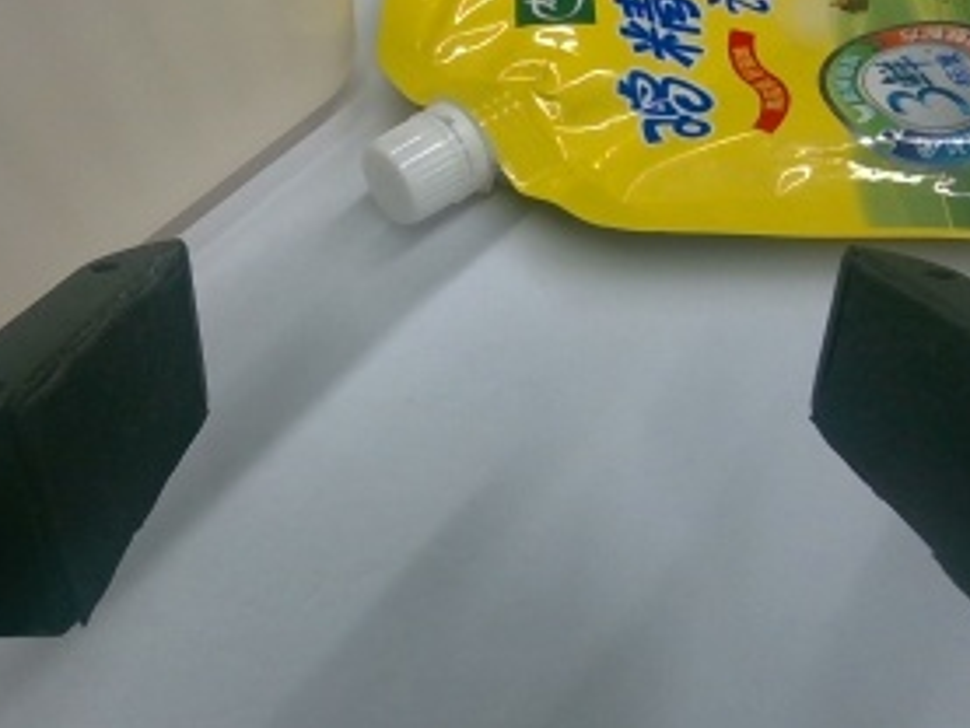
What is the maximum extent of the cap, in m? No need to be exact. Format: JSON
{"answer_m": 0.03}
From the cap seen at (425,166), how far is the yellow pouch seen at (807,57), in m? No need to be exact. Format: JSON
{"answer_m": 0.09}
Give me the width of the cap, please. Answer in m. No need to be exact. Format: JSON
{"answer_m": 0.02}
